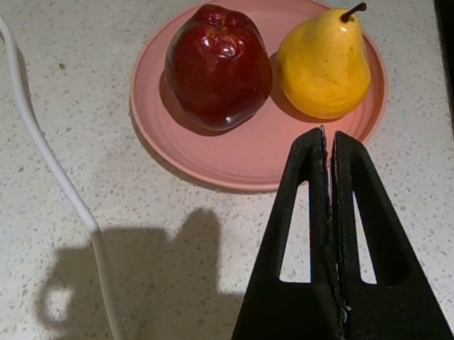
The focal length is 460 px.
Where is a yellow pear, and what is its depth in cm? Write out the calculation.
Location: (322, 60)
Opposite edges: (279, 65), (366, 59)
Apparent span = √((366 - 279)² + (65 - 59)²) = 87 px
True span ≈ 6.3 cm
Depth = focal length × true span / apparent span = 460 × 6.3 / 87 = 33.3 cm
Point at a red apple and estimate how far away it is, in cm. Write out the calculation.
Location: (217, 57)
Opposite edges: (180, 28), (259, 107)
Apparent span = √((259 - 180)² + (107 - 28)²) = 112 px
True span ≈ 7.5 cm
Depth = focal length × true span / apparent span = 460 × 7.5 / 112 = 30.8 cm
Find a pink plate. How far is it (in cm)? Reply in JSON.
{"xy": [236, 159], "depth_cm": 34.4}
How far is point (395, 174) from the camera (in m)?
0.34
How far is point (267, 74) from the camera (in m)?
0.32
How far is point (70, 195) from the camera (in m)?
0.33
